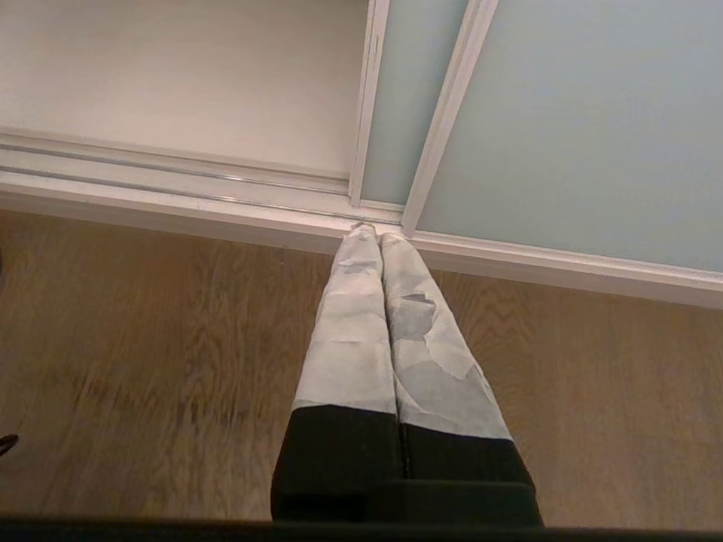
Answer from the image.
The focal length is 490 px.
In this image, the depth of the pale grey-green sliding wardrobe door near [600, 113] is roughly 51.7 cm.
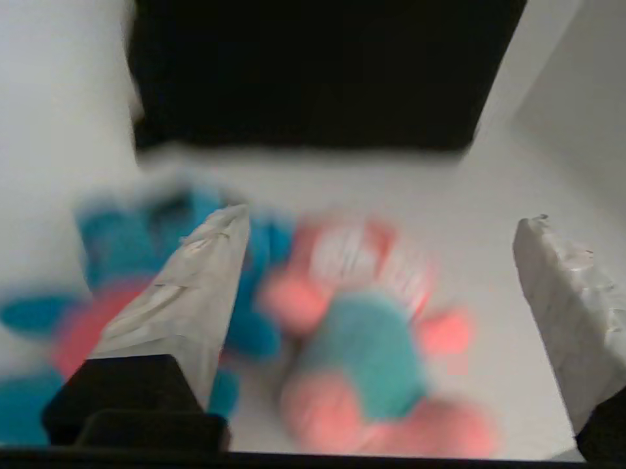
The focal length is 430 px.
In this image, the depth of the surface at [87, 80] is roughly 40.9 cm.
